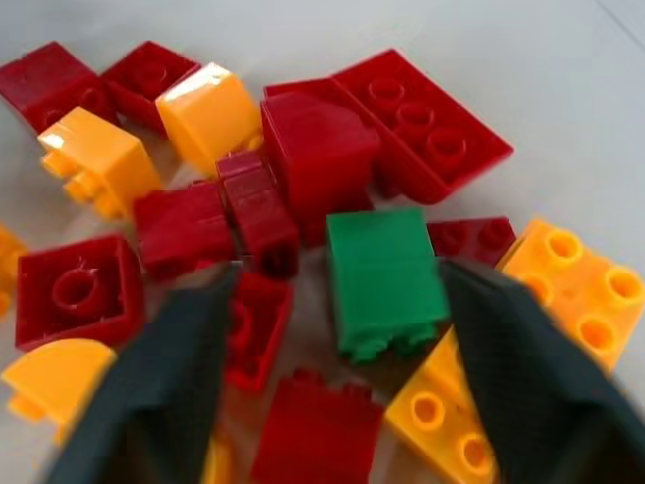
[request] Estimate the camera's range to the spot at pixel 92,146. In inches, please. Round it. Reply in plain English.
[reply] That's 5 inches.
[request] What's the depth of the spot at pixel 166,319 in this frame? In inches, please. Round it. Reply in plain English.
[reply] Its depth is about 3 inches.
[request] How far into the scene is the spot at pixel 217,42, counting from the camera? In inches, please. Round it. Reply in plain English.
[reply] About 8 inches from the camera.
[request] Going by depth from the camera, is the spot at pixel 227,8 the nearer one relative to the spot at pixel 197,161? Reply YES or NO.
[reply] NO
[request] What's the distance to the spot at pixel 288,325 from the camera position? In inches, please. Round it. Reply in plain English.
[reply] Around 5 inches.
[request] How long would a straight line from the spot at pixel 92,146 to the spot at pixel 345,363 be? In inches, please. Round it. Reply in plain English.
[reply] Close to 4 inches.
